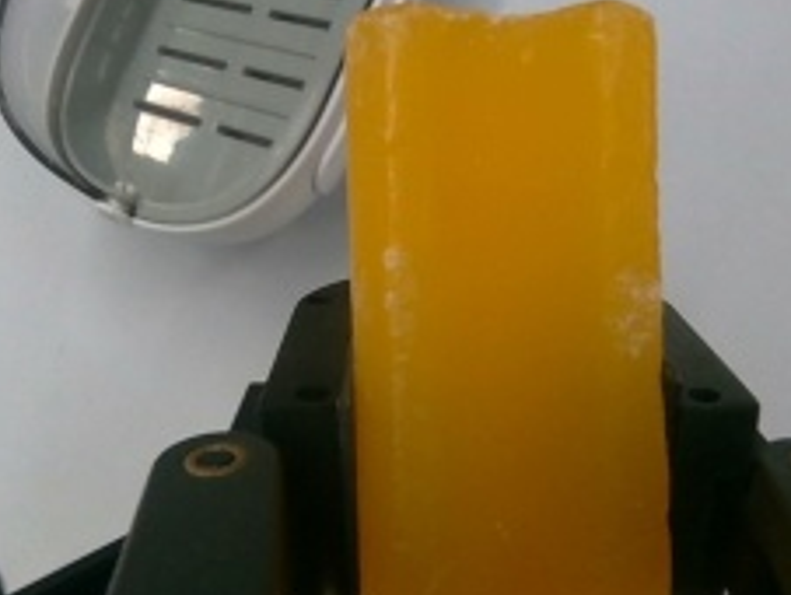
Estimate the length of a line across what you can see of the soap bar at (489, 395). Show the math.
True span ≈ 3.2 cm
Opposite edges: (356, 399), (660, 390)
Span in the image = √((660 − 356)² + (399 − 390)²) = 304 px
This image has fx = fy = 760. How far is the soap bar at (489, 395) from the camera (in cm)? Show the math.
Depth = focal length × true span / span in the image = 760 × 3.2 / 304 = 8.0 cm
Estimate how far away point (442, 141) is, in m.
0.079
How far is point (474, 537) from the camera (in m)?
0.078
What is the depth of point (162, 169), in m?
0.196
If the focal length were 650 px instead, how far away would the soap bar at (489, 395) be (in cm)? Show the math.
Depth = focal length × true span / span in the image = 650 × 3.2 / 304 = 6.8 cm
